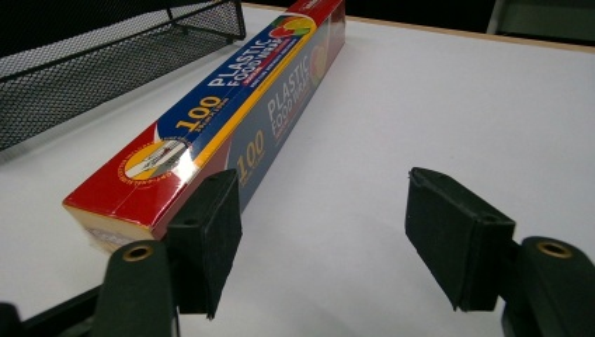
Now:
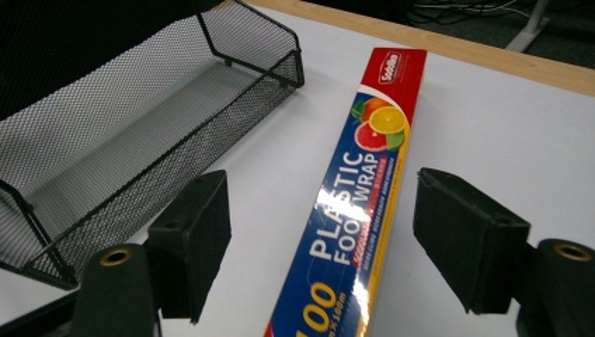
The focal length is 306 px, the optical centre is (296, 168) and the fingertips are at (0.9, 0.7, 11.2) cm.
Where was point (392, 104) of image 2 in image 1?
[306, 18]
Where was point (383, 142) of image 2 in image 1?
[291, 33]
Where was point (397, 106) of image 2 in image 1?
[310, 18]
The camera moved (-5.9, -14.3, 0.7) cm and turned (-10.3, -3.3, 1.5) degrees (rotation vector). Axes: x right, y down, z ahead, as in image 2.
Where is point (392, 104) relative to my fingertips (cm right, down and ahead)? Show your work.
Same point in image 1: (306, 18)
Lens distortion: small
Without the rotation = (306, 18) rotated by (10.3, 3.3, -1.5) degrees = (321, -59)
Disparity in y = -59 - 104 = -163 px
Pixels from centre = -59 - 168 = -227 px
Depth = (focal length · move down - pixels from centre · move ahead) / disparity = (306 · (-14.3) - (-227) · 0.7) / (-163) = (-4375.8 - (-158.9)) / (-163) = -4216.9 / (-163) = 25.9 cm
Right of the camera = (x - centre x) · depth / focal length = (392 - 296) · 25.9 / 306 = 8.1 cm
Down from the camera = (y - centre y) · depth / focal length = (104 - 168) · 25.9 / 306 = -5.4 cm
Offset = (right, down, depth) - fingertips = (8.1, -5.4, 25.9) - (0.9, 0.7, 11.2) = (7.2, -6.1, 14.7) cm
Between the fingers? no
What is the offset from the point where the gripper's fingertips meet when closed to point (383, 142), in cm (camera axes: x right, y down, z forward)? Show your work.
Same point in image 1: (291, 33)
Lens distortion: small
Without the rotation = (291, 33) rotated by (10.3, 3.3, -1.5) degrees = (304, -39)
Disparity in y = -39 - 142 = -181 px
Pixels from centre = -39 - 168 = -207 px
Depth = (focal length · move down - pixels from centre · move ahead) / disparity = (306 · (-14.3) - (-207) · 0.7) / (-181) = (-4375.8 - (-144.9)) / (-181) = -4230.9 / (-181) = 23.4 cm
Right of the camera = (x - centre x) · depth / focal length = (383 - 296) · 23.4 / 306 = 6.7 cm
Down from the camera = (y - centre y) · depth / focal length = (142 - 168) · 23.4 / 306 = -2.0 cm
Offset = (right, down, depth) - fingertips = (6.7, -2.0, 23.4) - (0.9, 0.7, 11.2) = (5.8, -2.7, 12.2) cm
Between the fingers? no
